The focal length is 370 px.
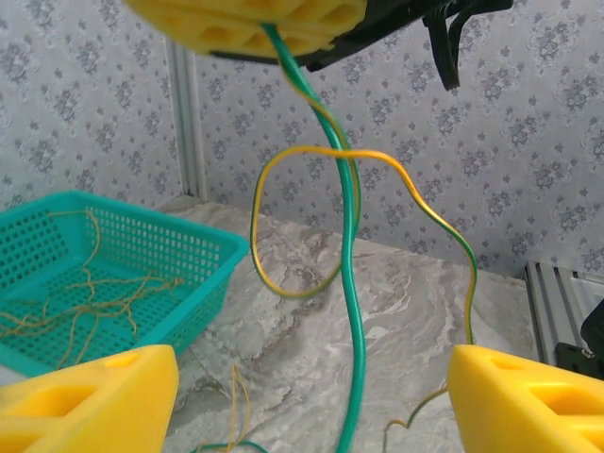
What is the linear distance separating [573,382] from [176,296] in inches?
20.47

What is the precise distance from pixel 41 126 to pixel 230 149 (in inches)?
13.99

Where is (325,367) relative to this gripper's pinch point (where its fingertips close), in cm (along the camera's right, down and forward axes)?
(2.1, 13.3, 34.9)

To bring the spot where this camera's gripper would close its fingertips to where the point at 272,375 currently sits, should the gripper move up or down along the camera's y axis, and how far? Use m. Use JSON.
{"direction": "down", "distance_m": 0.137}

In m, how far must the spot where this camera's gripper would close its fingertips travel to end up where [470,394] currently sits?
0.04

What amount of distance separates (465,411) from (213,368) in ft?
1.30

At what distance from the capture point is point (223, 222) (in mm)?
737

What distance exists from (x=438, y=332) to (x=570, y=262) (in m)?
0.33

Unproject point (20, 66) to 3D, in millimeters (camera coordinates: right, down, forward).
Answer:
(-389, -218, 498)

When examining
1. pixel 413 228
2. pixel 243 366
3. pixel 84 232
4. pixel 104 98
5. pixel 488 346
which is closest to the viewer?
pixel 243 366

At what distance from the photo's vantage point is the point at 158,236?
1.750ft

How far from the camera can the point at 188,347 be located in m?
0.46

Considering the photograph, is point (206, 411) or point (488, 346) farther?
point (488, 346)

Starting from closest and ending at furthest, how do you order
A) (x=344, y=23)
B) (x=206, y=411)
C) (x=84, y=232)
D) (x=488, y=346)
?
1. (x=344, y=23)
2. (x=206, y=411)
3. (x=488, y=346)
4. (x=84, y=232)

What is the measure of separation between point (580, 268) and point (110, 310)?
759mm

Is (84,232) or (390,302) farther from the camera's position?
(84,232)

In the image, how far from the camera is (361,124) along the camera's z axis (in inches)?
26.84

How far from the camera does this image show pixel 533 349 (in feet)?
1.59

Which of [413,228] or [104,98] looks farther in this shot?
[413,228]

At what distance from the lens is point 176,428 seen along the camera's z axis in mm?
366

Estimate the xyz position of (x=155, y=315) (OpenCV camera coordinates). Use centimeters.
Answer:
(-20.3, 11.9, 49.5)

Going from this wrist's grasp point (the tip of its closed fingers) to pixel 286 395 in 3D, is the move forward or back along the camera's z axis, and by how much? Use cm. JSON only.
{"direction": "forward", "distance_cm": 31.3}

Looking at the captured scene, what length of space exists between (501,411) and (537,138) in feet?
2.08

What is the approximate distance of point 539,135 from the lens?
580 mm

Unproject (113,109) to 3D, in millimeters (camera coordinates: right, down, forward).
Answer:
(-341, -209, 650)

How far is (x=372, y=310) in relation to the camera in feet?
1.75

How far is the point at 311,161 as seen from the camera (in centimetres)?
75.5
